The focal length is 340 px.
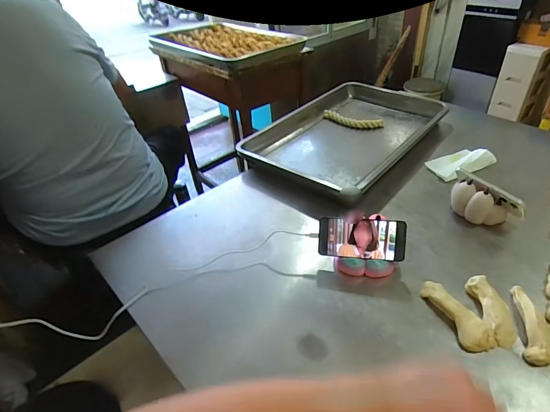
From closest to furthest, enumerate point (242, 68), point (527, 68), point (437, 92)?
point (242, 68) < point (527, 68) < point (437, 92)

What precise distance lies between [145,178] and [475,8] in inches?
84.70

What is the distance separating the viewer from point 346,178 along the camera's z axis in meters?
0.875

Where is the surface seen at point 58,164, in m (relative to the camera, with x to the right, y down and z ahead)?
(-0.517, -0.100, 0.870)

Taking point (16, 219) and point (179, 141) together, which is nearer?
point (16, 219)

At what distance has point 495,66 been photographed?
6.286 feet

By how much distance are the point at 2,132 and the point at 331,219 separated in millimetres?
716

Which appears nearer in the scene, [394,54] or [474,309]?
[474,309]

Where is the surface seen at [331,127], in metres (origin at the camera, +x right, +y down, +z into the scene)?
(0.195, -0.266, 1.131)

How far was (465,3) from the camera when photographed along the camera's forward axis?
1964 millimetres

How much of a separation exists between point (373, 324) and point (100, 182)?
0.768 metres

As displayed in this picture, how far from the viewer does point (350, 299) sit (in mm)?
595

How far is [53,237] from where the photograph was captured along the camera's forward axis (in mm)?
922

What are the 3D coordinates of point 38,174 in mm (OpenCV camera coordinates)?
(-548, -74, 845)

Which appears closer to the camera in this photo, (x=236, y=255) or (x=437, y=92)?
(x=236, y=255)

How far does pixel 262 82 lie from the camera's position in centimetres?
130.8

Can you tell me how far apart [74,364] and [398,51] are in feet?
8.806

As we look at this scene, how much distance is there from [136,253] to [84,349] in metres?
0.861

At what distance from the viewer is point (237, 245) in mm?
722

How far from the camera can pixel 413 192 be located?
0.814 m

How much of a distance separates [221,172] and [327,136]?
144.5 cm

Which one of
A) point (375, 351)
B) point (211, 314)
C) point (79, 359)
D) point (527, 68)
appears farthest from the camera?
point (527, 68)

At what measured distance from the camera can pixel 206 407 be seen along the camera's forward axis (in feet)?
1.053
